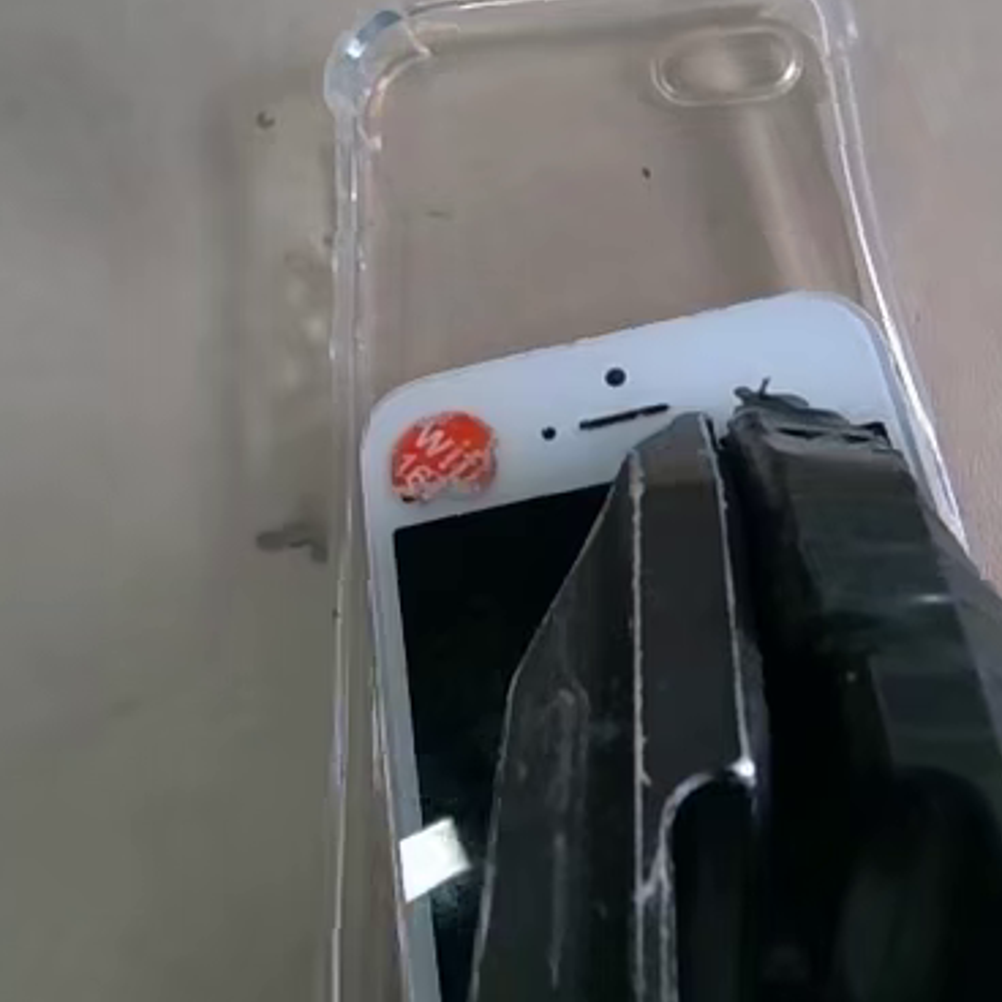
the red sticker how wide
Roughly is fine.
11 mm.
The red sticker is how far from the camera? Roughly is fine.
112 mm.
